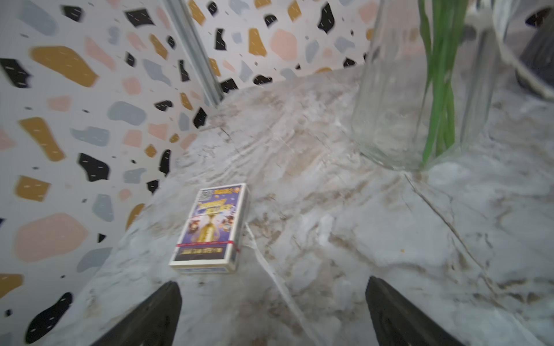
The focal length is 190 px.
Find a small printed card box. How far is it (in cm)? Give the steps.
Position in the image: (210, 228)
Endpoints: (202, 272), (215, 186)
Size in pixels = sqrt((215 - 202)^2 + (272 - 186)^2) = 87 px
True size: about 9.1 cm
Depth = focal length * true size / size in pixels = 190 * 9.1 / 87 = 19.9 cm
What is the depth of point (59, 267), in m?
0.246
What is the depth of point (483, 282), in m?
0.129
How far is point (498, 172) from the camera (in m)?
0.177
